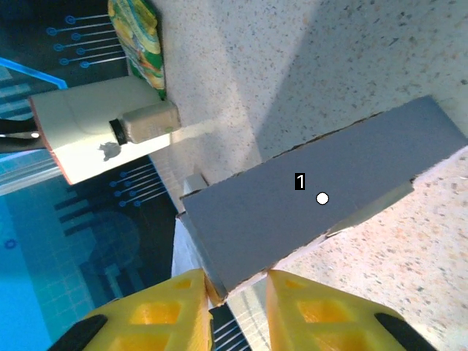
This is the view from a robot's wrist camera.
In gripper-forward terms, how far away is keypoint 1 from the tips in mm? ~15 mm
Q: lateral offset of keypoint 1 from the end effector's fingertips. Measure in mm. right by 28 mm
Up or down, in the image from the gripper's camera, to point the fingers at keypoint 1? up
